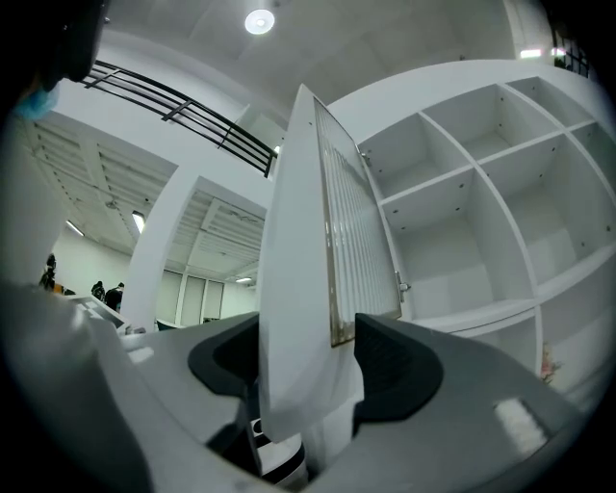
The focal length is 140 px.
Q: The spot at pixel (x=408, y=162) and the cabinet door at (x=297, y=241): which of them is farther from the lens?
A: spot at pixel (x=408, y=162)
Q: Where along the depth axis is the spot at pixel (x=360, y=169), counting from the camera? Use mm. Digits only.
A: 336
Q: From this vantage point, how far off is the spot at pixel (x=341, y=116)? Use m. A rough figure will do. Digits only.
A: 1.09
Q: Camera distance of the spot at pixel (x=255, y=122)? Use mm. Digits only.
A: 2593
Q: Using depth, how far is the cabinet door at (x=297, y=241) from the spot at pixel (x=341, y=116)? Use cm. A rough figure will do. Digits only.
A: 157
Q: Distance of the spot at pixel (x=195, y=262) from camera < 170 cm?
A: no
